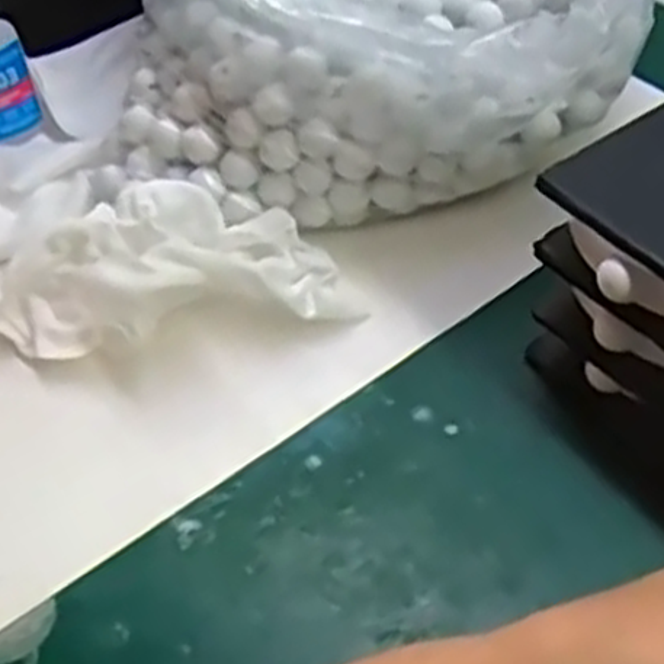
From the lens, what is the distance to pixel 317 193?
43.9cm

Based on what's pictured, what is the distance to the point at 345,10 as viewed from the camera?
0.416m

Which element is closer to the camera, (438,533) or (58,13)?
(438,533)

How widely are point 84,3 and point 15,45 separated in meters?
0.061

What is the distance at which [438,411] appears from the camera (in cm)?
39.1

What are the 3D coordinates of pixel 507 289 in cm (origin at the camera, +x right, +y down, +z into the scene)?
(7.1, -1.7, 43.1)

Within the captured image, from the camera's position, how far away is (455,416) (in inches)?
15.35

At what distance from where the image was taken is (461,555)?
348 mm

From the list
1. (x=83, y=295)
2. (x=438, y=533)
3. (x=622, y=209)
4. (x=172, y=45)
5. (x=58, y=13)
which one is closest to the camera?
(x=622, y=209)

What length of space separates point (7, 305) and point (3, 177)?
0.283 ft

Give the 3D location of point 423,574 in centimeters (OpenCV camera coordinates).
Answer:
(3.0, 7.8, 34.7)

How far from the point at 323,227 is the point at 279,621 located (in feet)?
0.571

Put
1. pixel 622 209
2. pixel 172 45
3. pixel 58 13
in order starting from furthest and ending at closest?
pixel 58 13
pixel 172 45
pixel 622 209

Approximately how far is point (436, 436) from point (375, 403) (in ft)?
0.089

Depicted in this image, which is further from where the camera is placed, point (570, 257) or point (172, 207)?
point (172, 207)

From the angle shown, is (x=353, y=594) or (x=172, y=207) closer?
(x=353, y=594)

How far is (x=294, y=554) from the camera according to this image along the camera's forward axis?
357mm

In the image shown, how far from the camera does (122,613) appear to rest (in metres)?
0.347

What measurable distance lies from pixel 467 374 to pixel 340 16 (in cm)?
14.6

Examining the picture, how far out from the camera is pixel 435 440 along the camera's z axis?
0.382 m

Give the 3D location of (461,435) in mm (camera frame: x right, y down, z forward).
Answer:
(46, 37, 384)

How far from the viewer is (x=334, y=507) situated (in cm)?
36.7

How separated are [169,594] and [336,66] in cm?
20.5
